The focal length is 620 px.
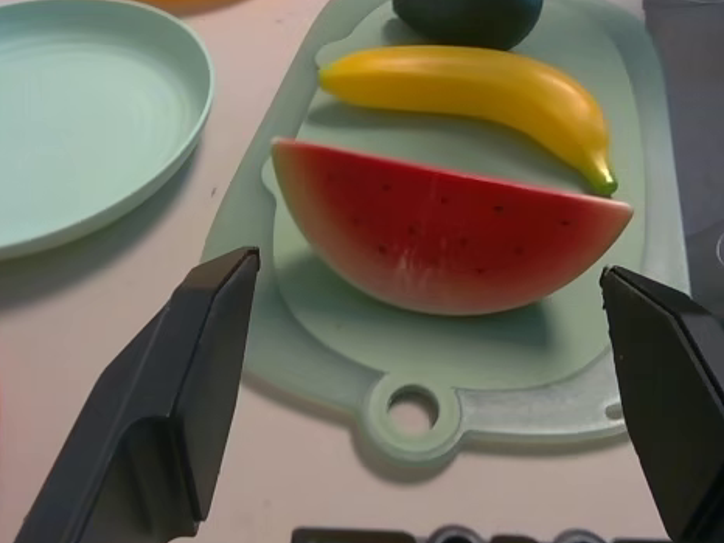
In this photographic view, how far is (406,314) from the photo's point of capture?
0.835 ft

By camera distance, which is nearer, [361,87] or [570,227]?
[570,227]

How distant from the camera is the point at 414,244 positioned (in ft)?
0.755

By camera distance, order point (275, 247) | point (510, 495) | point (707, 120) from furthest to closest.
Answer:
point (707, 120) → point (275, 247) → point (510, 495)

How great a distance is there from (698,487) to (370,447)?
149mm

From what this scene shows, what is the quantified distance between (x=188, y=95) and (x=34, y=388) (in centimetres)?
18.1

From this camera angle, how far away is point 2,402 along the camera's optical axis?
24.5 centimetres

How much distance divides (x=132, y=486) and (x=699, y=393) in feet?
0.260

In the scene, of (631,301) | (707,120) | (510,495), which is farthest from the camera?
(707,120)

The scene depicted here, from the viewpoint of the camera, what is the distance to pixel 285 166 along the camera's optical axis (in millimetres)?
224

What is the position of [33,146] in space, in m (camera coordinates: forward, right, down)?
(0.329, -0.176, -0.067)

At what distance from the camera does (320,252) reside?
24.3 cm

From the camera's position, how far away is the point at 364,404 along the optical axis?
23.0cm

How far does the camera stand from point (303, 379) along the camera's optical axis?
0.241 metres

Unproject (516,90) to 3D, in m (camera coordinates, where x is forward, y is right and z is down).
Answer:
(0.316, 0.081, -0.095)

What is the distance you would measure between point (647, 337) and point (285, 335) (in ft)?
0.557

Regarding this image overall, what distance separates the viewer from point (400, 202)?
22.2cm

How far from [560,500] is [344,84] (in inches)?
9.03

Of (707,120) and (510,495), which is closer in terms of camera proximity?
(510,495)

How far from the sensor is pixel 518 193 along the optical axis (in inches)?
8.35

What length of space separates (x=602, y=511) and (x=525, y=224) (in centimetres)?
10.1

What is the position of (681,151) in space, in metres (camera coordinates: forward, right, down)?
(1.509, 0.807, -0.304)

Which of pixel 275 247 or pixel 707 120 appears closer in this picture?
pixel 275 247
